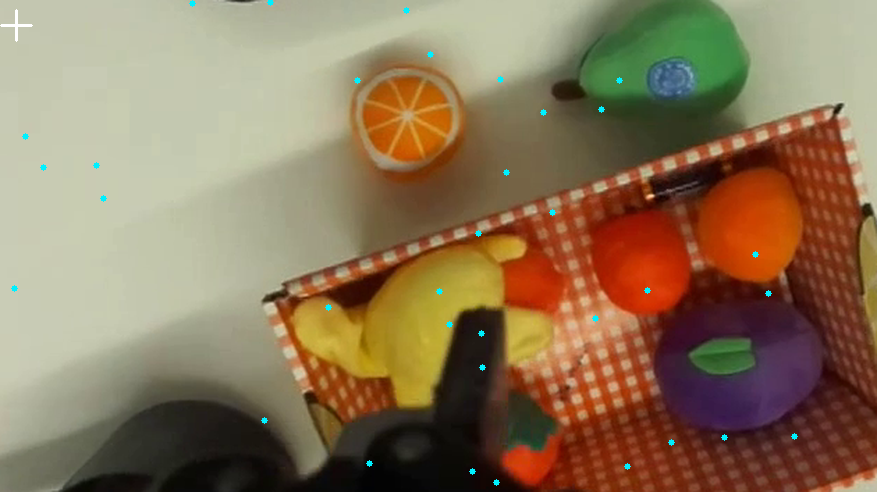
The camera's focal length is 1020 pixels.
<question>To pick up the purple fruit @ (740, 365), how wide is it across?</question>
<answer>roughly 8.3 centimeters</answer>
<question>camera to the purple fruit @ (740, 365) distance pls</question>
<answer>roughly 49.6 centimeters</answer>
